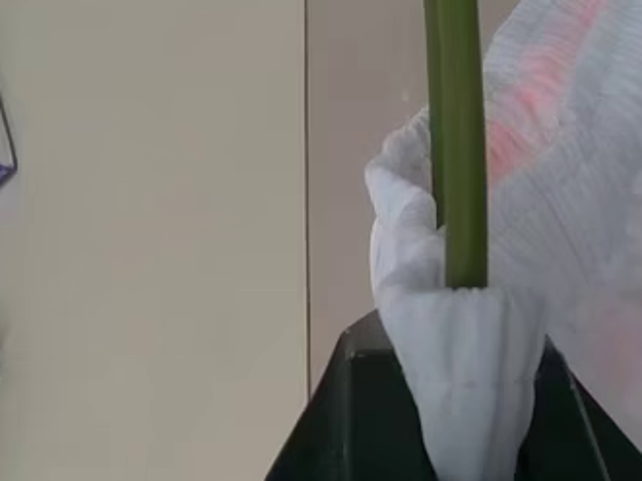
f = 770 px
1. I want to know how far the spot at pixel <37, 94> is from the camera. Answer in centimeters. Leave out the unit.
43
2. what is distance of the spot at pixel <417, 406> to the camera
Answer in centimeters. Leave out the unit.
6
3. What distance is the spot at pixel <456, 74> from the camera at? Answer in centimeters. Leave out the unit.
6
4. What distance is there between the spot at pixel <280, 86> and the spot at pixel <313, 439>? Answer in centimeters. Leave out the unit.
28
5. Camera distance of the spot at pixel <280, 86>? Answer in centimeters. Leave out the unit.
33
